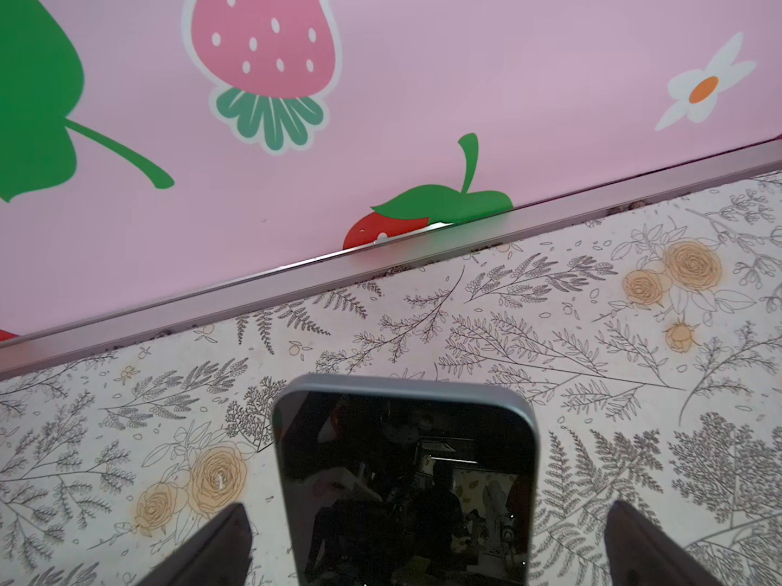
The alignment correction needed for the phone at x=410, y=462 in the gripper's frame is 0.3 cm left and 1.4 cm up.
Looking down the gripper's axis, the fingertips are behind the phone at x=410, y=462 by 0.6 cm.
